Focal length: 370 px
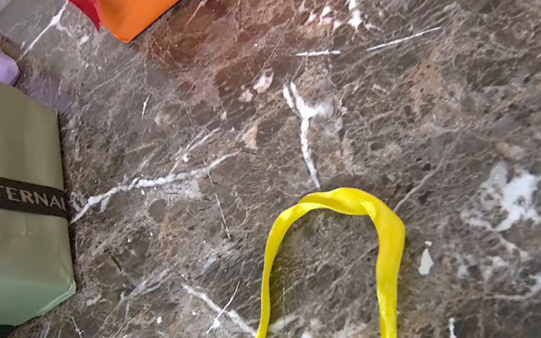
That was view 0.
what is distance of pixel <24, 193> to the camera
About 0.290m
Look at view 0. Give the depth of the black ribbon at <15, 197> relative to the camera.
About 0.282m
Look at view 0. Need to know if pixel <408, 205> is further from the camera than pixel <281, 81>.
No
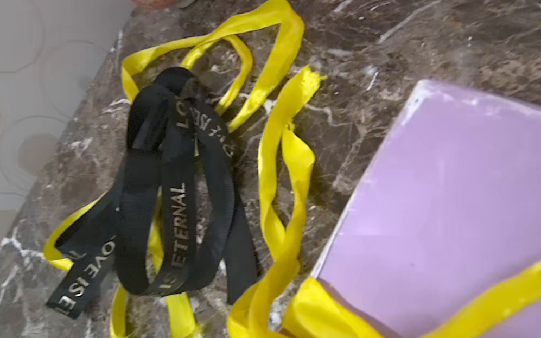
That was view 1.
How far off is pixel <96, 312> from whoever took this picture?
About 0.309m
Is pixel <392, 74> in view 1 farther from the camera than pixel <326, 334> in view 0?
Yes
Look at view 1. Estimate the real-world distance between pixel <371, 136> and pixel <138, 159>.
About 0.175m
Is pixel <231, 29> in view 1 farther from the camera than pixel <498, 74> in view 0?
Yes
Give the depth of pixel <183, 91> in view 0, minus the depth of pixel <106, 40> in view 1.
-0.282m
